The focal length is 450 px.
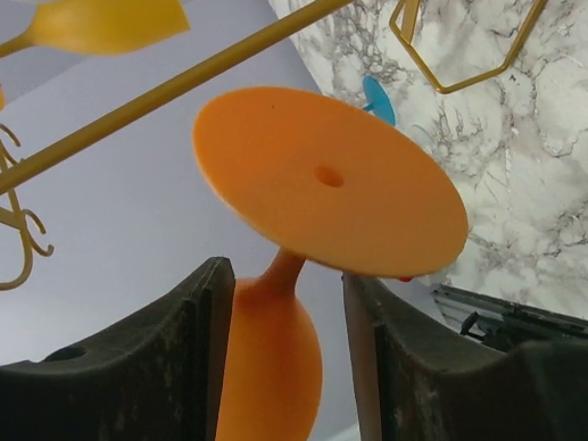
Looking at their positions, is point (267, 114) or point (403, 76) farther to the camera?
point (403, 76)

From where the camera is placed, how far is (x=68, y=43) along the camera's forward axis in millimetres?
336

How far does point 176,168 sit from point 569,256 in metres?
0.694

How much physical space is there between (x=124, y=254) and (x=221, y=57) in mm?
699

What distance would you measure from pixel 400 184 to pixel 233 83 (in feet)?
2.683

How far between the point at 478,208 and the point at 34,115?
844 mm

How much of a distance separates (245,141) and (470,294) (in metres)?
0.611

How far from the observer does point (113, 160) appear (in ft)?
2.855

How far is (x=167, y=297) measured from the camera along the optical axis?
0.106 metres

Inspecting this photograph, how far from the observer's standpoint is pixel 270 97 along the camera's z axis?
0.420 ft

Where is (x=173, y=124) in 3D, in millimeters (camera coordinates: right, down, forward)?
(-236, -189, 874)

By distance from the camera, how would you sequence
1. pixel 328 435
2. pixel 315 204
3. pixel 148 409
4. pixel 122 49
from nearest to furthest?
1. pixel 148 409
2. pixel 315 204
3. pixel 122 49
4. pixel 328 435

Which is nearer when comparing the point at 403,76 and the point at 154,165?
the point at 403,76

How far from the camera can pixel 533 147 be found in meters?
0.324

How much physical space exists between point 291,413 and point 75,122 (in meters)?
0.881

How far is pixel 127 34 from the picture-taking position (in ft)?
1.085

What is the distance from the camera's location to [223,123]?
11.1cm

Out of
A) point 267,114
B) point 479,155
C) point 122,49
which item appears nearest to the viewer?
point 267,114

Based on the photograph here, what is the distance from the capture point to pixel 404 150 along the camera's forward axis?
0.431 ft

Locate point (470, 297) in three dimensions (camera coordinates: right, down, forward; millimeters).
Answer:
(258, 112, 649)

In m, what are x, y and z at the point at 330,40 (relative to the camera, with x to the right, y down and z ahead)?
(0.051, -0.254, 0.619)

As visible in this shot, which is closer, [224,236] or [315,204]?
[315,204]

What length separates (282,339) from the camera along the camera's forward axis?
148 mm
